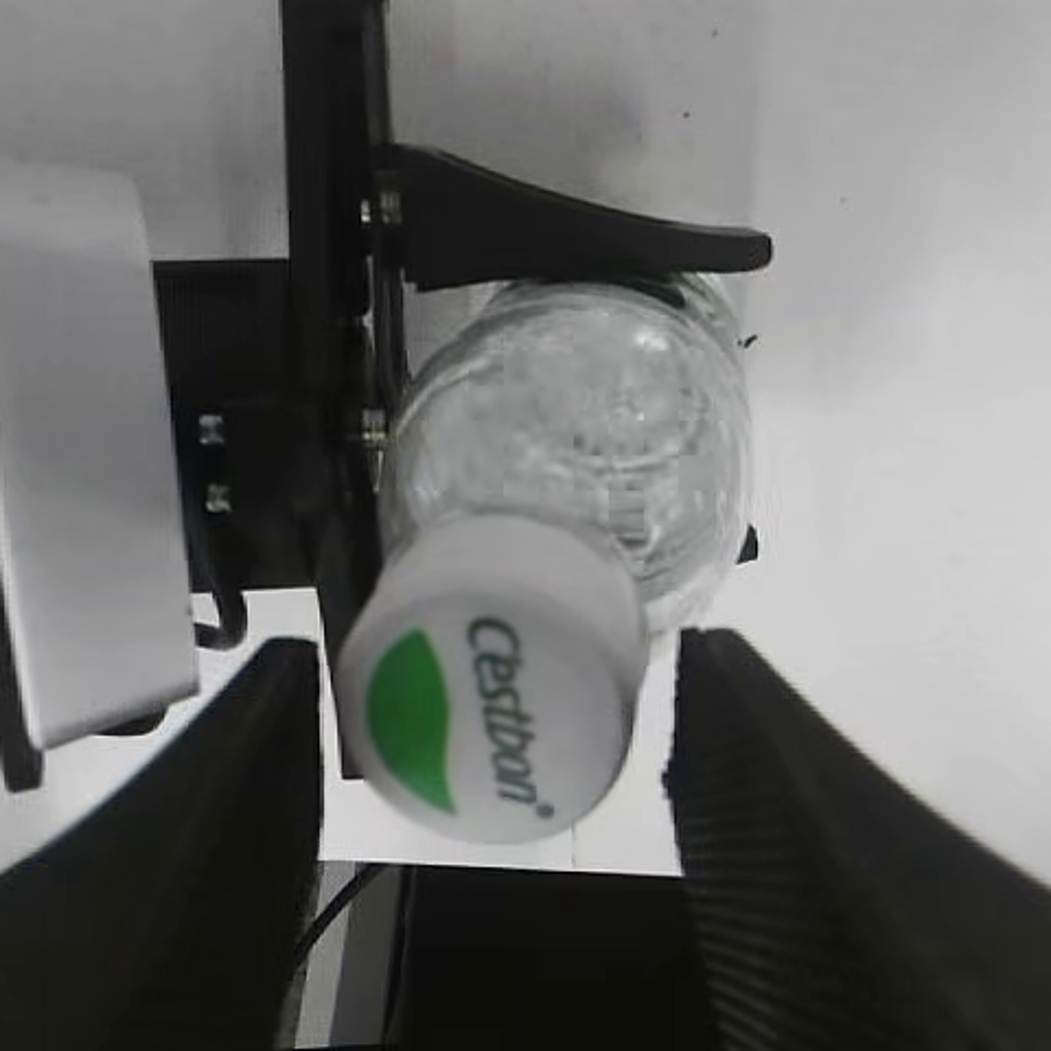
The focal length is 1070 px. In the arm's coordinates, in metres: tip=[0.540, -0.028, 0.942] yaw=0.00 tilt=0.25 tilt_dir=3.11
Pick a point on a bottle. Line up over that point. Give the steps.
Bottle: pixel (563, 471)
Going straight down, the gripper lands at: (499, 710)
Error right in the image ≈ -0.001 m
Error up in the image ≈ 0.010 m
Image right, in the arm's axes = (cos(yaw), sin(yaw)) = (cos(0.00), sin(0.00)) = (1.000, 0.000)
Image up, in the arm's axes = (-sin(yaw), cos(yaw)) = (0.000, 1.000)
Move = error right × image right + error up × image up = -0.001 × (1.000, 0.000) + 0.010 × (0.000, 1.000) = (-0.001, 0.010) m
Target = tip + move = (0.540, -0.028) + (-0.001, 0.010) = (0.539, -0.018) m
Distance to move = √((-0.001)² + 0.010²) = 0.010 m
Lined up before the move (within 0.02 m)? 0.010 < 0.02, so yes
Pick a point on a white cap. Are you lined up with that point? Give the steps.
White cap: pixel (495, 655)
Going straight down, the gripper lands at: (499, 710)
Error right in the image ≈ 0.002 m
Error up in the image ≈ 0.014 m
Image right, in the arm's axes = (cos(yaw), sin(yaw)) = (cos(0.00), sin(0.00)) = (1.000, 0.000)
Image up, in the arm's axes = (-sin(yaw), cos(yaw)) = (0.000, 1.000)
Move = error right × image right + error up × image up = 0.002 × (1.000, 0.000) + 0.014 × (0.000, 1.000) = (0.002, 0.014) m
Target = tip + move = (0.540, -0.028) + (0.002, 0.014) = (0.542, -0.014) m
Distance to move = √(0.002² + 0.014²) = 0.014 m
Lined up (within 0.02 m)? 0.014 < 0.02, so yes
